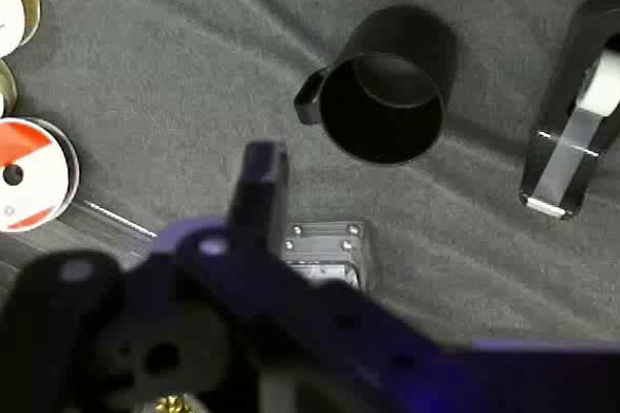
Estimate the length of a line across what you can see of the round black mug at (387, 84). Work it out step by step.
Physical span: about 11.8 cm
Edge pixels: (344, 149), (433, 15)
Apparent span = sqrt((433 - 344)^2 + (149 - 15)^2) = 161 px
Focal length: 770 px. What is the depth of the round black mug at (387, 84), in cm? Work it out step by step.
Depth = focal length * physical span / apparent span = 770 * 11.8 / 161 = 56.4 cm
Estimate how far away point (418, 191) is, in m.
0.644
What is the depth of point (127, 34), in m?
0.640
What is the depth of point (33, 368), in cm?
8.9
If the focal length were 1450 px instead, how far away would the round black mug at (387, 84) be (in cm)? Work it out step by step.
Depth = focal length * physical span / apparent span = 1450 * 11.8 / 161 = 106.3 cm
